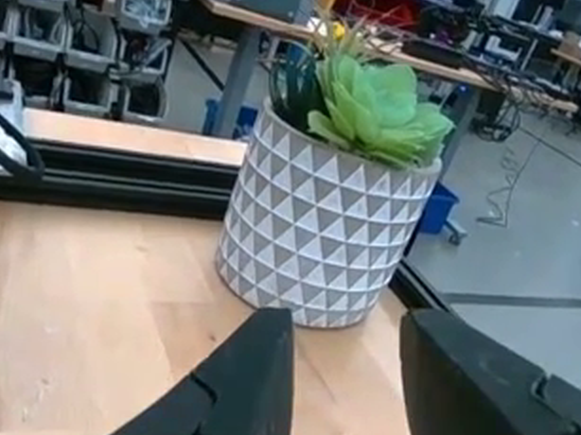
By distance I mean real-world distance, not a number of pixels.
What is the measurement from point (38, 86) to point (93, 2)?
0.321 m

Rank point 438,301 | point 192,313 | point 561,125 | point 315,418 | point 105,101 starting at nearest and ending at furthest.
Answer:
point 315,418 → point 192,313 → point 438,301 → point 105,101 → point 561,125

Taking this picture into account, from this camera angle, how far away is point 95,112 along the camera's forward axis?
204.1cm

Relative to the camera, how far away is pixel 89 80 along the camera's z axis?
2.022 meters

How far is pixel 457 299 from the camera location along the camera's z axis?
2328 millimetres

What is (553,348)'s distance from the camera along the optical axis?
2.226 metres

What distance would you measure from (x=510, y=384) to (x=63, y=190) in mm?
421

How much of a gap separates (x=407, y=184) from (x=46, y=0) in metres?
1.805

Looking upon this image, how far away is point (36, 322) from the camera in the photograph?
335 mm

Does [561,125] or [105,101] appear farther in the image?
[561,125]

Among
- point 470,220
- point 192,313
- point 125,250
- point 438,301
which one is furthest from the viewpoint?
point 470,220

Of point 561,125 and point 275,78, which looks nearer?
point 275,78

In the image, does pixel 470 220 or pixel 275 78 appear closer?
pixel 275 78

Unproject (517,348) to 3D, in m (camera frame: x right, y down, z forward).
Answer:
(0.798, 0.463, 2.143)

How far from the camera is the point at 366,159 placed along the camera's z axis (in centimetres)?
36.3

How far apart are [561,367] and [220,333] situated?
6.738 feet

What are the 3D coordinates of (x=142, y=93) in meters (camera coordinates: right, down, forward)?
(-0.512, -0.429, 2.107)

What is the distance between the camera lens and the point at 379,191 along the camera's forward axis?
1.211 feet

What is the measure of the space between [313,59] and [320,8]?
1874 mm

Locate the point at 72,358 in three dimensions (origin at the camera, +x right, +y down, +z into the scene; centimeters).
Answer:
(-11.5, 7.5, 32.1)

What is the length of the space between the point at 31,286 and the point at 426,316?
0.320m

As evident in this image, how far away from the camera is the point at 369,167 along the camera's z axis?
36.2 cm

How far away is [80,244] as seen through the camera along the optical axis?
0.413 metres
